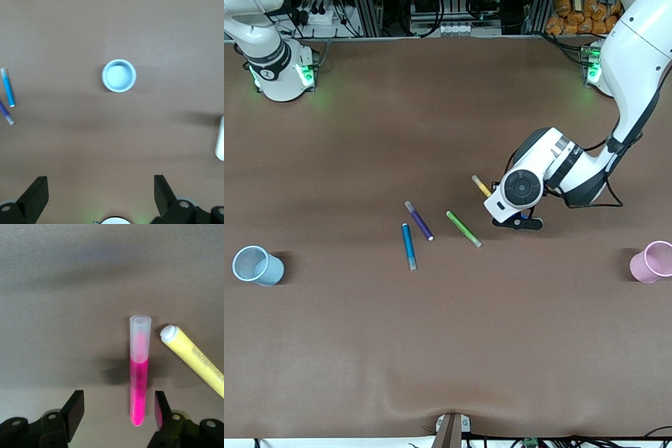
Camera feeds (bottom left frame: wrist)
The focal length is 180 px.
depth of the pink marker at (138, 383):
16 cm
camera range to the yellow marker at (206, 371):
15 cm
